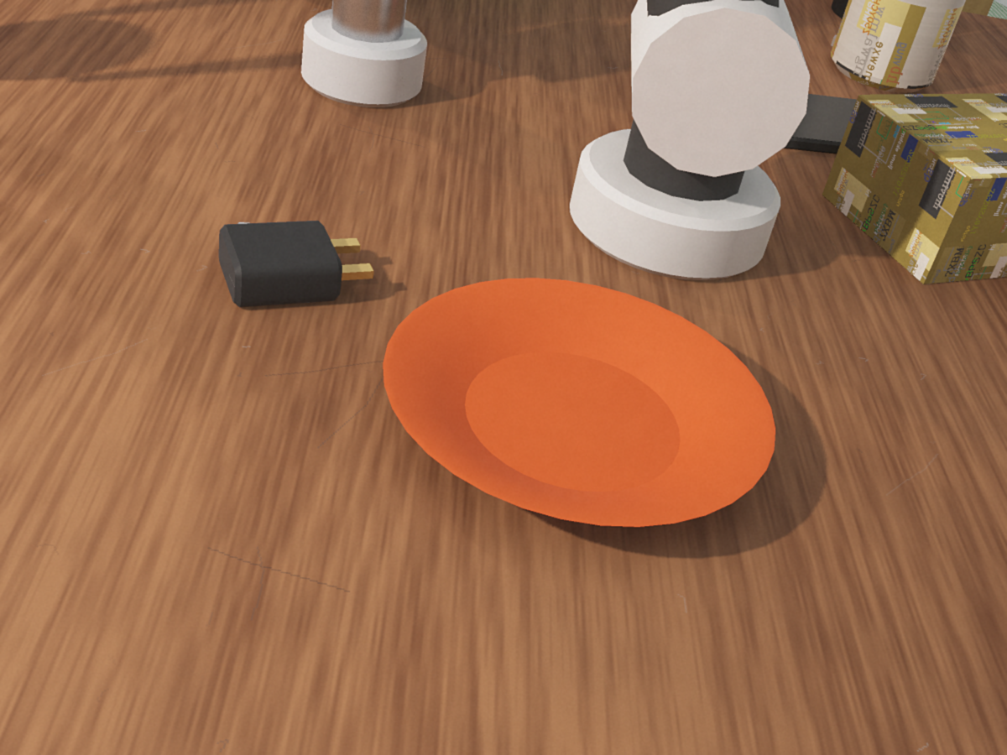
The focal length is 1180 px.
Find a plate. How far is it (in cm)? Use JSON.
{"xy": [579, 402], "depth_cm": 49.0}
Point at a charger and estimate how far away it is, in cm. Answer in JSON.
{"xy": [285, 262], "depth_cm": 50.6}
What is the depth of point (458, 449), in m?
0.440
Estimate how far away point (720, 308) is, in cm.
57.7
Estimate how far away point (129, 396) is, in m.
0.453
